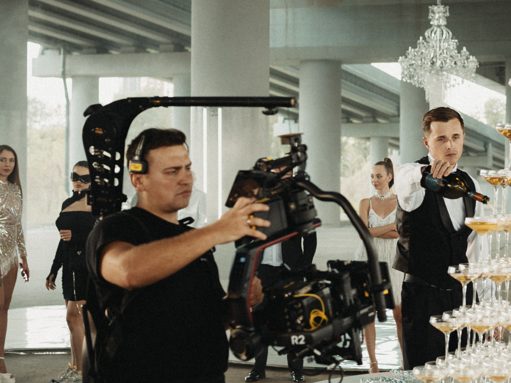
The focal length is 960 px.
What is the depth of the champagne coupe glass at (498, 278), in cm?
301.0
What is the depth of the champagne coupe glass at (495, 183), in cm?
304.7
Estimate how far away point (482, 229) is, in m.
2.983
